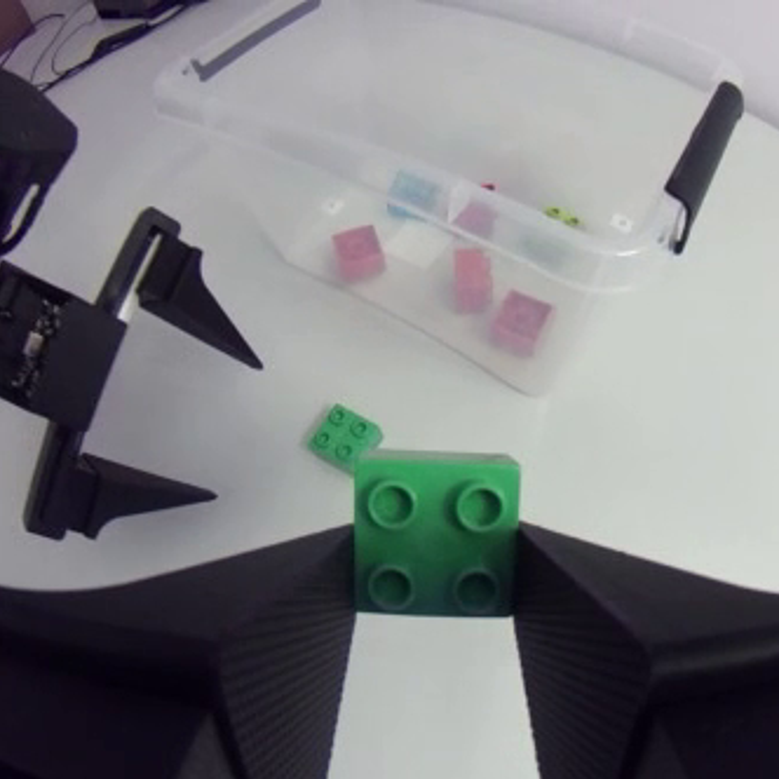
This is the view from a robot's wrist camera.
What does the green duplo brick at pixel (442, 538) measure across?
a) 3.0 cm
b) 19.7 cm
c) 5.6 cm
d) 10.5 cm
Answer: a
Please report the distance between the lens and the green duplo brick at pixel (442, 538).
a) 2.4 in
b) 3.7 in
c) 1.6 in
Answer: b
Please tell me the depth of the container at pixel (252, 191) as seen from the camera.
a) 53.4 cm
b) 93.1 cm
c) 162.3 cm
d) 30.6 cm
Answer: d
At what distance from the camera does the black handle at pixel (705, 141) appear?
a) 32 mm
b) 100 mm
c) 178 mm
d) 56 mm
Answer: c
